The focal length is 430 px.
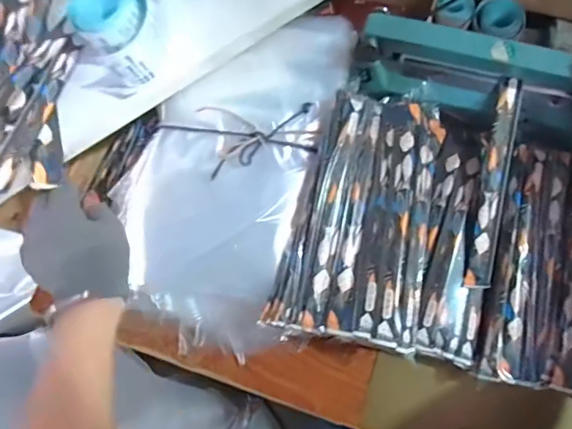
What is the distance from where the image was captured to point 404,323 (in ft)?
1.23

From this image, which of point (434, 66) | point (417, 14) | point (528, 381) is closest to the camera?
point (528, 381)

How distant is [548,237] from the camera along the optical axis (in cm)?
39.5

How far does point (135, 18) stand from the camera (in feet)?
1.34

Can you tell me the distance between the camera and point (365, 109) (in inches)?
16.99

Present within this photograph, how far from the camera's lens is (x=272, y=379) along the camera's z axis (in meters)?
0.47

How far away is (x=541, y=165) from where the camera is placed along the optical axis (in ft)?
1.35

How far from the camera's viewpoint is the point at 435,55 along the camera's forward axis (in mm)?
424

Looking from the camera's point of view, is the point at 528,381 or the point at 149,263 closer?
the point at 528,381

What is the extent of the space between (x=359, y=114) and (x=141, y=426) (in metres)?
0.54

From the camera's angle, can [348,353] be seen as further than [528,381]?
Yes

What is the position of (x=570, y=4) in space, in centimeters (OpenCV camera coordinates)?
(32.4, -24.0, 43.4)

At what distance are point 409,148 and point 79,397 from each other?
0.34 m

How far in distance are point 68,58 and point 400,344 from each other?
1.333 ft

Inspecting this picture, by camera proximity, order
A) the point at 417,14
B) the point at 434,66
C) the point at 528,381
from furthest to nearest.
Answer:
the point at 417,14 → the point at 434,66 → the point at 528,381

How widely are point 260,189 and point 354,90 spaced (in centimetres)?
14.3

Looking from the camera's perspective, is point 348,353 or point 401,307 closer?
point 401,307

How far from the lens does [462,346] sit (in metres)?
0.39

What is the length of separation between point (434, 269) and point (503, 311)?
74mm

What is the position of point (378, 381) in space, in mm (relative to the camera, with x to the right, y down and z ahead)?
(96, 169, 442)

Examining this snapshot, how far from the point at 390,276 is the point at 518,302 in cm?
12.9

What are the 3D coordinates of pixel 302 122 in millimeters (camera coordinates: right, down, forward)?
(19, -98, 455)

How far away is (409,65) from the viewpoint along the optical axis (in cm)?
43.8
